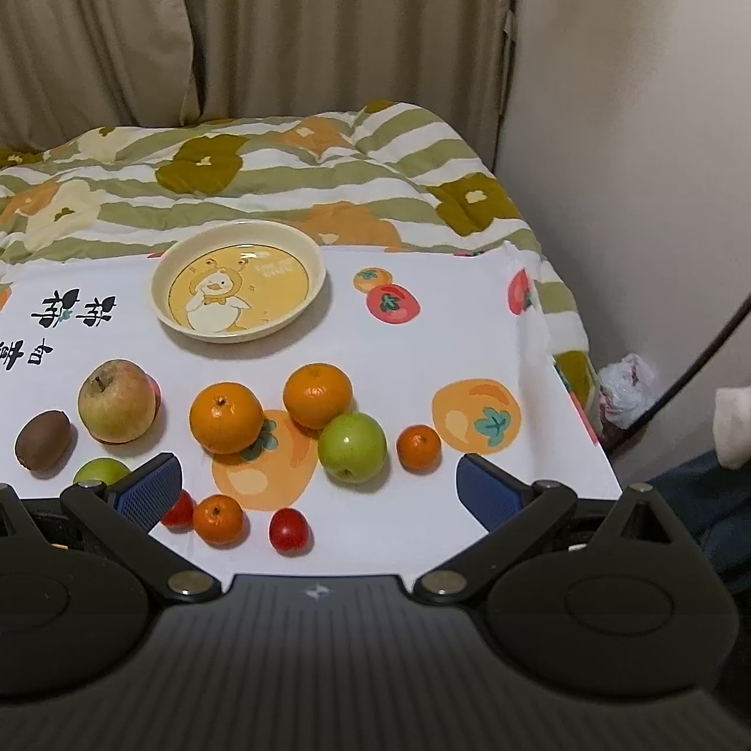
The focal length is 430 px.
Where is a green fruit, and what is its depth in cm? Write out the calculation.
Pixel: (353, 446)
Edge pixels: (344, 413), (360, 483)
Apparent size = √((360 - 344)² + (483 - 413)²) = 72 px
Real size ≈ 5.6 cm
Distance = focal length × real size / apparent size = 430 × 5.6 / 72 = 33.4 cm
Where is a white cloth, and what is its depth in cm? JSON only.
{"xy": [424, 359], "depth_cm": 42.2}
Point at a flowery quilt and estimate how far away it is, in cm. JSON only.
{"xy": [205, 168], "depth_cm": 102.0}
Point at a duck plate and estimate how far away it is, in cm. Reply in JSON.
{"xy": [240, 283], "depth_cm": 49.0}
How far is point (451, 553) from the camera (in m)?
0.298
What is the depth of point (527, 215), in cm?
120.8
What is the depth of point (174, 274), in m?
0.496
